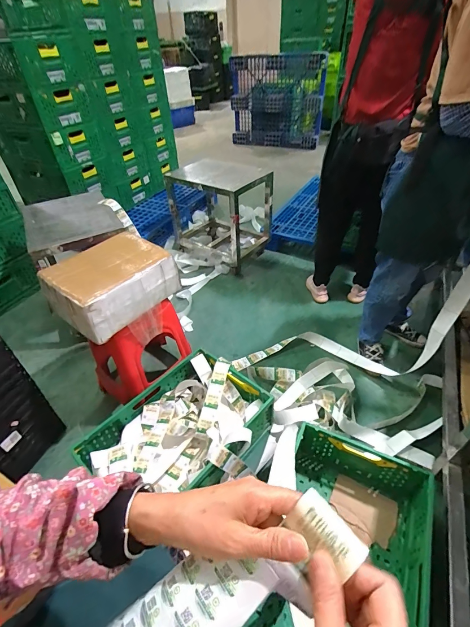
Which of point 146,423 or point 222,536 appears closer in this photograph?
point 222,536

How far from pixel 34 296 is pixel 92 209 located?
2.201ft

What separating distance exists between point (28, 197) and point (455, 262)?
2.82 metres

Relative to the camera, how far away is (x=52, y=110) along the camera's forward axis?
6.255ft

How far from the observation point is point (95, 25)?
6.047ft

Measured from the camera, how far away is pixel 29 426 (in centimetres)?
115.0

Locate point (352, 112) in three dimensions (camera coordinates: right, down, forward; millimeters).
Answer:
(464, -794, 1247)

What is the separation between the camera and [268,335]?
1663mm

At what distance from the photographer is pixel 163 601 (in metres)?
0.25

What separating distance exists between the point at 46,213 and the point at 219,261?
3.335ft

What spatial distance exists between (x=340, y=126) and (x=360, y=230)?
562mm

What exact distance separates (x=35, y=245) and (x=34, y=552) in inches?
53.57

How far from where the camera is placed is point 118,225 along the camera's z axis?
1430 millimetres

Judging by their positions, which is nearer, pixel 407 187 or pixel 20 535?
pixel 20 535

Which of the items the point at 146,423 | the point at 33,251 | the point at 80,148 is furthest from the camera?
the point at 80,148

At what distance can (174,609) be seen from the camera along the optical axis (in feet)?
0.81

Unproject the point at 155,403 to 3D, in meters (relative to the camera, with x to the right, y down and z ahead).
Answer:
(-0.305, 0.342, 1.207)

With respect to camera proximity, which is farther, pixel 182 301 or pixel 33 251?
pixel 182 301

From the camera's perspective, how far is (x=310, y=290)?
1865 millimetres

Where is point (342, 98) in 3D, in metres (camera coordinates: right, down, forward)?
(0.432, -0.870, 1.278)

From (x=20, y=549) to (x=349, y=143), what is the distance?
4.777 feet

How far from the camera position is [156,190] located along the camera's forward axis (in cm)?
261.5

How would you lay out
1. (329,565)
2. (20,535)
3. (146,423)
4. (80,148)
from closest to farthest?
(329,565) → (20,535) → (146,423) → (80,148)
